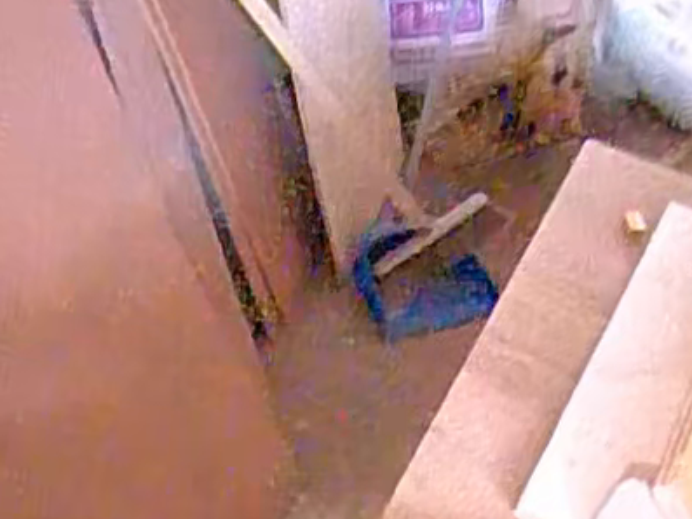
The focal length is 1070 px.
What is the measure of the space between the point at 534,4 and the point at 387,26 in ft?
1.314

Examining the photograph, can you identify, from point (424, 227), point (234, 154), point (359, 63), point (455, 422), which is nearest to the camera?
point (455, 422)

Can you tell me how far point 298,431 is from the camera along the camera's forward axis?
6.113 feet

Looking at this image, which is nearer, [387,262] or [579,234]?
[579,234]

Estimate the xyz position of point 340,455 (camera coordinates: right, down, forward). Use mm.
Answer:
(-9, 338, 1847)

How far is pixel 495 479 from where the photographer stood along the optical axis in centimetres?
85.7

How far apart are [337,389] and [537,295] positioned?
0.938 m

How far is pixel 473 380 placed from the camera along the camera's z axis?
94.1 cm

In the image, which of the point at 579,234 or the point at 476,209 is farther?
the point at 476,209

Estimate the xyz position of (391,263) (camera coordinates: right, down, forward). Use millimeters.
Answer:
(81, 8, 1942)

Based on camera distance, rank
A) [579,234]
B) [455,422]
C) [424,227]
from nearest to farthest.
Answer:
[455,422] < [579,234] < [424,227]

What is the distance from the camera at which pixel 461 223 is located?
189.7 centimetres

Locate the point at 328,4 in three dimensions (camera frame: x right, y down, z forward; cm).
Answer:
(-3.6, -51.6, 217.5)

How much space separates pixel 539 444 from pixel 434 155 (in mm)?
1252

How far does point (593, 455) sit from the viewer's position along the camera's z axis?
33.08 inches

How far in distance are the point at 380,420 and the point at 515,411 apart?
97.3 centimetres

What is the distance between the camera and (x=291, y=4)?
215.4cm

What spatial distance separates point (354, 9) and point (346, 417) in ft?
2.774

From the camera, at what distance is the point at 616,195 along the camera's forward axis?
110.2 cm

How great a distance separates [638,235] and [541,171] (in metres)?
0.974

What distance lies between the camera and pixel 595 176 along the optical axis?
1104mm

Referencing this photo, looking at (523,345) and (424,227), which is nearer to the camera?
(523,345)

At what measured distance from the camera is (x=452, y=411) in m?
0.917
